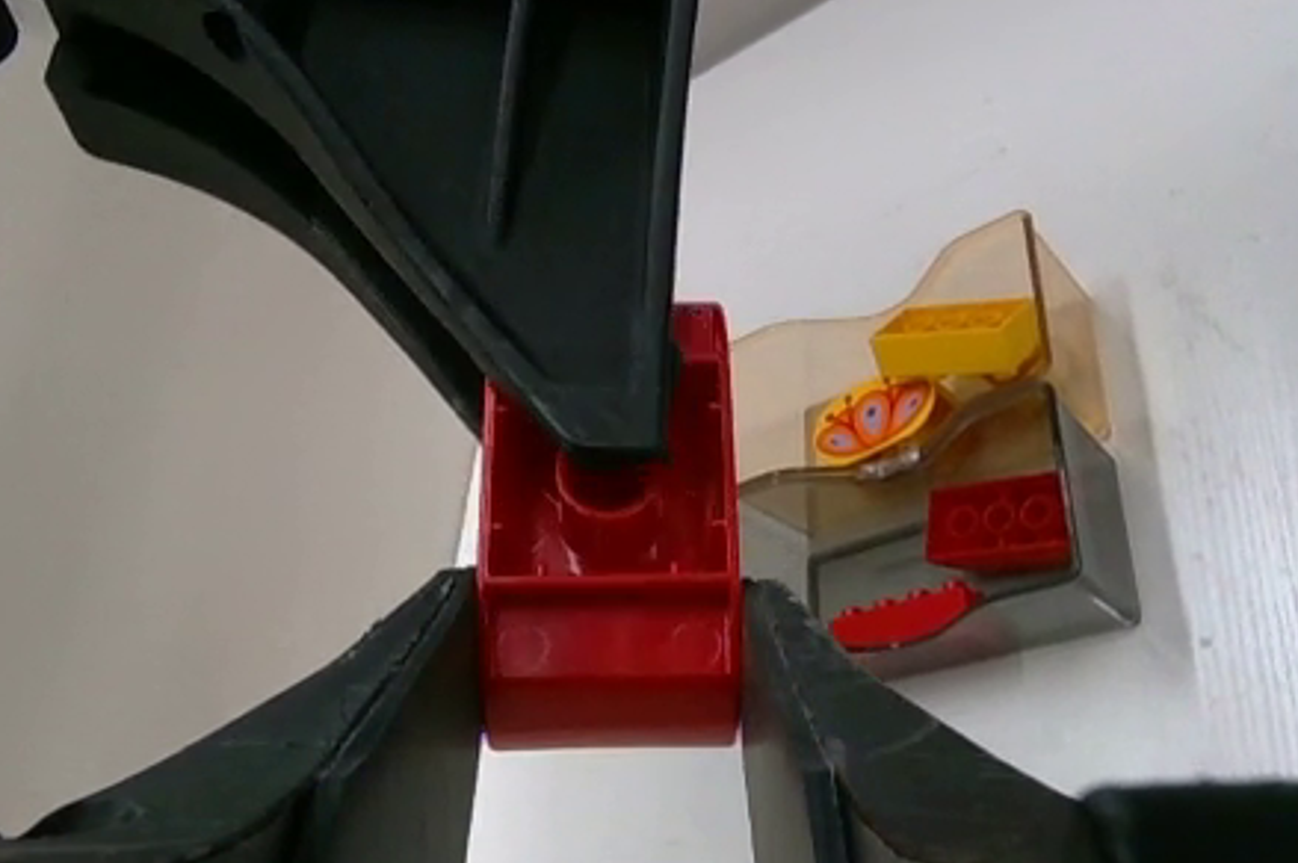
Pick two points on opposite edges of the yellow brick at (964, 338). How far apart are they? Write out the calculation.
True size ≈ 6.7 cm
Endpoints: (873, 338), (1039, 338)
Size in pixels = 1039 - 873 = 166 px
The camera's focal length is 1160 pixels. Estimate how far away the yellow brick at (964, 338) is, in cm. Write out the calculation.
Depth = focal length * true size / size in pixels = 1160 * 6.7 / 166 = 46.8 cm
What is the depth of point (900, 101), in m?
0.628
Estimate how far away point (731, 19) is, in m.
0.792
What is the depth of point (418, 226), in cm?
15.4
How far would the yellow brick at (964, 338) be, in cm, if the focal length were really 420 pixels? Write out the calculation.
Depth = focal length * true size / size in pixels = 420 * 6.7 / 166 = 17.0 cm
